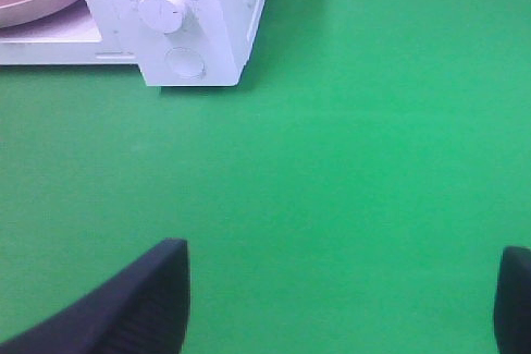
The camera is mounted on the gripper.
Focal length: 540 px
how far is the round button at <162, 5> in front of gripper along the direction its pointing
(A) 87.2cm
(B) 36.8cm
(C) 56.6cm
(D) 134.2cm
B
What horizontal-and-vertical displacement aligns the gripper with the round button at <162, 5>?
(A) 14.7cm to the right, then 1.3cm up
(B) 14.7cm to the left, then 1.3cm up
B
